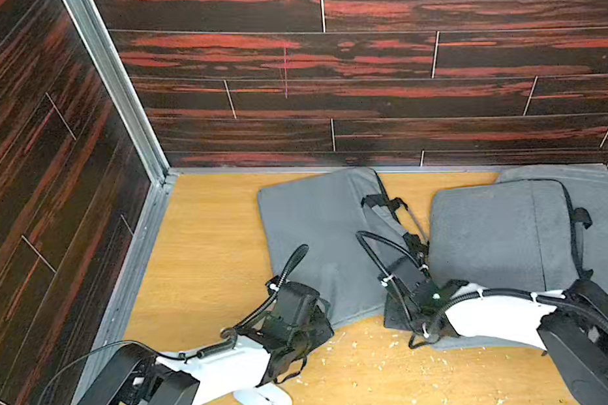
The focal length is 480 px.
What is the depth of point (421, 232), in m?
1.089
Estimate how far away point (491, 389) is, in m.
0.872
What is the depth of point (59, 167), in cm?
86.1
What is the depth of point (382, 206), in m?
1.109
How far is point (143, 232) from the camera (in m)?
1.159
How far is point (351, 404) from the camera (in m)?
0.856
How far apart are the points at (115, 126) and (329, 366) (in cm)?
72.4
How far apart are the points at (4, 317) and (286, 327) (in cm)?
43.8
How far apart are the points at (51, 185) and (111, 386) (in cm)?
53.3
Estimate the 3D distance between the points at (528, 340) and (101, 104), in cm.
95.1
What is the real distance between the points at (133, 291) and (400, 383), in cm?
59.9
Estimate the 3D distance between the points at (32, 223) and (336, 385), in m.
0.590
